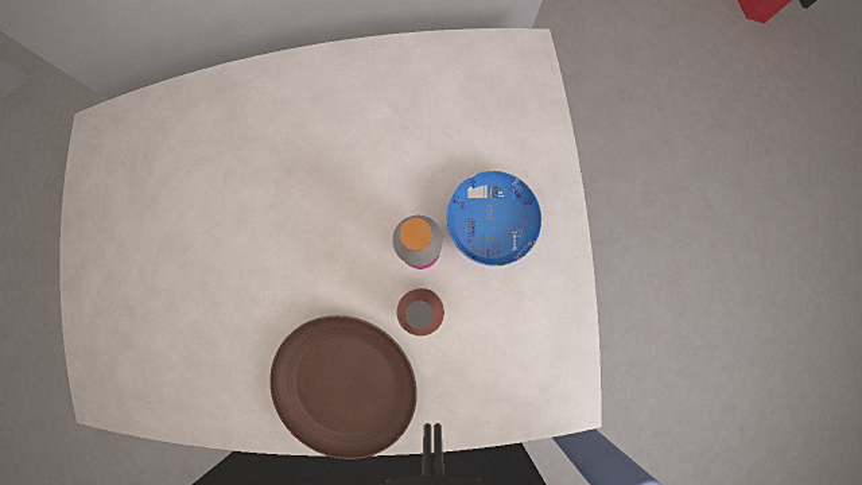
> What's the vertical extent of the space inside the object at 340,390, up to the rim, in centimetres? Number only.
2.5
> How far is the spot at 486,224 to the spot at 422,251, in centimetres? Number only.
16.9
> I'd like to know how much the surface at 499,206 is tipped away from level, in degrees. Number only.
0
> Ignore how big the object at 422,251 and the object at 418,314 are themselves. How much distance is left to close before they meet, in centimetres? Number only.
2.5
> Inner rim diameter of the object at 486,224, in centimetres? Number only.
12.2
